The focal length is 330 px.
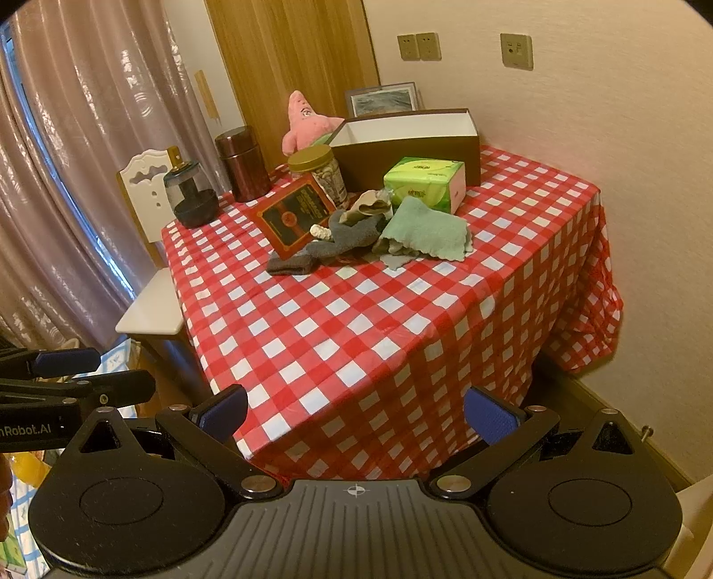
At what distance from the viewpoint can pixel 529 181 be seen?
0.634 metres

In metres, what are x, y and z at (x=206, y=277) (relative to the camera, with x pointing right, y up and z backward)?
(-0.293, 0.060, -0.613)

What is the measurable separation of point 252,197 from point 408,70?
63.6 centimetres

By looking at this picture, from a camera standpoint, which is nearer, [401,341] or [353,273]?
[401,341]

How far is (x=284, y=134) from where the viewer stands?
924mm

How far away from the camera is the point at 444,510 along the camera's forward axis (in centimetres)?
5.0

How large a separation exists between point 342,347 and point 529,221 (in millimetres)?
405

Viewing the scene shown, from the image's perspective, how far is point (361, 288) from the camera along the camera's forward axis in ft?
1.639

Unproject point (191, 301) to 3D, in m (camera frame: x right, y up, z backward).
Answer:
(-0.302, 0.012, -0.563)

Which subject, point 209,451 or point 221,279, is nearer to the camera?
point 209,451

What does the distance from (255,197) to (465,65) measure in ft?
2.225

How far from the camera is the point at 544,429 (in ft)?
0.240

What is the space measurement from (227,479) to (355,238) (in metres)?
0.479

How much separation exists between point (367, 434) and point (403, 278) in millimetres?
235

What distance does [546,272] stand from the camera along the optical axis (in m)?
0.533

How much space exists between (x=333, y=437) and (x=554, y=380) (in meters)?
0.991

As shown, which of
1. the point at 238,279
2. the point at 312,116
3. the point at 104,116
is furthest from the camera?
the point at 104,116

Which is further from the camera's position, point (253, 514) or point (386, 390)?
point (386, 390)

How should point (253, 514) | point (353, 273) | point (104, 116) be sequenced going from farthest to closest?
1. point (104, 116)
2. point (353, 273)
3. point (253, 514)

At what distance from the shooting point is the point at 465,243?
514mm

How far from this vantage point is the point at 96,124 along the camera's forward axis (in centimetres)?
105.3

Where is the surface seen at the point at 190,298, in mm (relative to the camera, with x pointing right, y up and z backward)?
(-310, 18, -573)

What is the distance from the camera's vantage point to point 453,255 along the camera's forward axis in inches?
19.61
